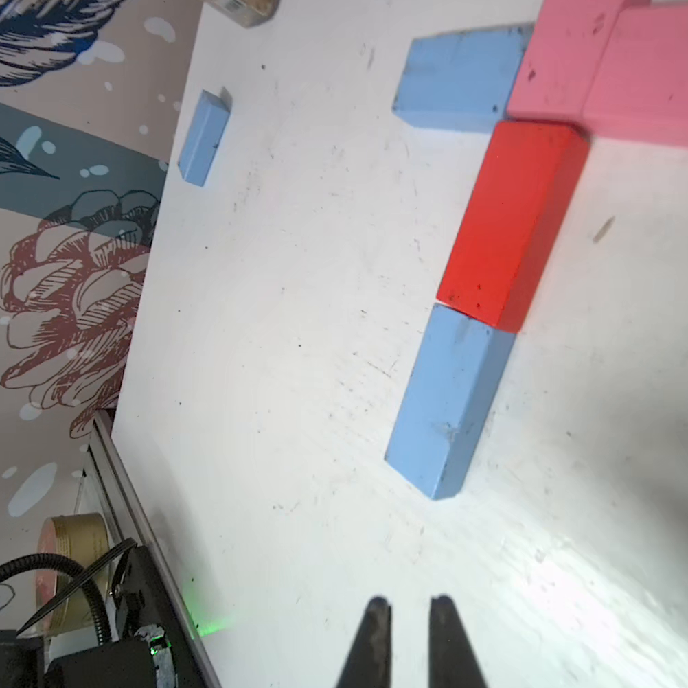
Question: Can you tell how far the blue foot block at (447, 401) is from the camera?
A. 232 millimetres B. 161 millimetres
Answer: B. 161 millimetres

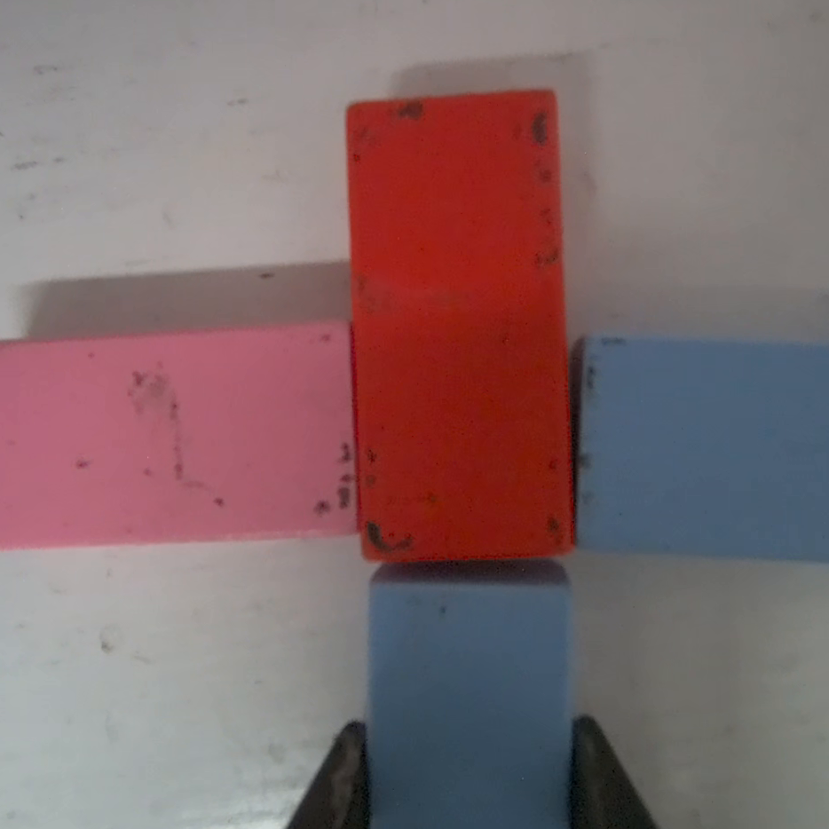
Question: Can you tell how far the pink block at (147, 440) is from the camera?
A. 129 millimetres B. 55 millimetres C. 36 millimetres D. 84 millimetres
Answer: D. 84 millimetres

